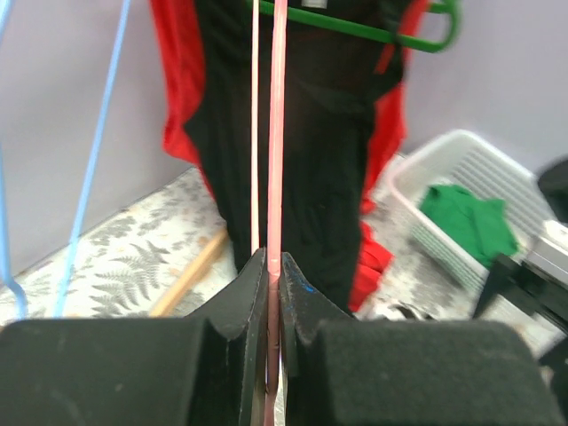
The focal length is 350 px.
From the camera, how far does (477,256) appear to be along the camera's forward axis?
1.955 ft

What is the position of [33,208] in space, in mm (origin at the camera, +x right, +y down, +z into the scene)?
(-363, -12, 512)

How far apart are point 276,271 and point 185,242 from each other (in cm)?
51.8

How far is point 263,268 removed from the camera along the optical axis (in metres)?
0.12

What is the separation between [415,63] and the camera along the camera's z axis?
693mm

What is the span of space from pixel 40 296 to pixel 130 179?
0.23 metres

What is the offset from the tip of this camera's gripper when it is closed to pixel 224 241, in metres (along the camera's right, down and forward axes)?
(-0.086, 0.025, 0.438)

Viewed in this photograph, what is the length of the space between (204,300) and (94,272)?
18.5 centimetres

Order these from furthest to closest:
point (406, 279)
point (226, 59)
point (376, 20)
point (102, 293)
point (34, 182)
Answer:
1. point (406, 279)
2. point (102, 293)
3. point (34, 182)
4. point (226, 59)
5. point (376, 20)

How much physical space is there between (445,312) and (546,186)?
302mm

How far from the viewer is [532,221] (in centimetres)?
66.2

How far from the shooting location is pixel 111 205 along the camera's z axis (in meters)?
0.62

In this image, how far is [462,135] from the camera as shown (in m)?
0.69

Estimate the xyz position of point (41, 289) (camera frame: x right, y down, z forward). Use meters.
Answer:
(-0.365, 0.114, 0.533)

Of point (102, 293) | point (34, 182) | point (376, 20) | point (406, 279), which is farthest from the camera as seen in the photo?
point (406, 279)

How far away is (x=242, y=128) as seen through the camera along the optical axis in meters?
0.46

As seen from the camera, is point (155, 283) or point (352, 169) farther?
point (155, 283)

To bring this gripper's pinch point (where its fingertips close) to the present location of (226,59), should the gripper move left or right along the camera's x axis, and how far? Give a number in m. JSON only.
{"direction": "left", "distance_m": 0.058}

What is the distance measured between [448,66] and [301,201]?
0.41 metres

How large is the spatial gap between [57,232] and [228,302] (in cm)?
59.5

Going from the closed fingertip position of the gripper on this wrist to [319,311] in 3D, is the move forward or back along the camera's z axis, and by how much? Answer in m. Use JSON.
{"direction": "back", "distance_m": 0.068}

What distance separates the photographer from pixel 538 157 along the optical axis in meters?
0.64

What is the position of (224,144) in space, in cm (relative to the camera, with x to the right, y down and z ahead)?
(-7.0, -9.7, 47.1)

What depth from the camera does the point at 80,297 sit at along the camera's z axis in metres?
0.53

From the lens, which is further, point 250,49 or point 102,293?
point 102,293

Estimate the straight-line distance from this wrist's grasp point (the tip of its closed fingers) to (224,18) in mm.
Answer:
336
